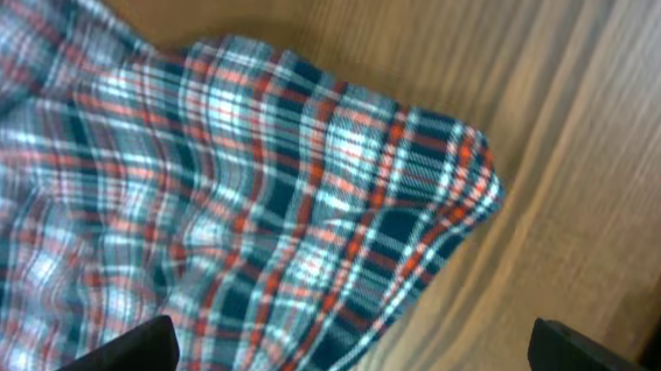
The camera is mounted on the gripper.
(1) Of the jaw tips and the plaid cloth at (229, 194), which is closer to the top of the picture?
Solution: The plaid cloth at (229, 194)
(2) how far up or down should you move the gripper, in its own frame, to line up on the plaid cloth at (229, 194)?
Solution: 1.0 in down
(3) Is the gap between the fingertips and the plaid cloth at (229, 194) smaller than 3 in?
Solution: No
